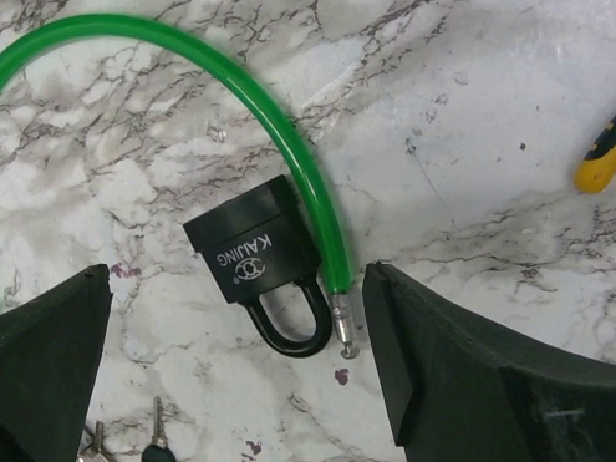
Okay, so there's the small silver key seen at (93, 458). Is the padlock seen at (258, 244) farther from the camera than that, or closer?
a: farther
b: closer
b: closer
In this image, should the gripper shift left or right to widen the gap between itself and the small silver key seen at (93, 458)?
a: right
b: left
a: right
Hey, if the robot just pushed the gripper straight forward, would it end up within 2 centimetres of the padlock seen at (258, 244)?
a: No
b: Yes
a: No
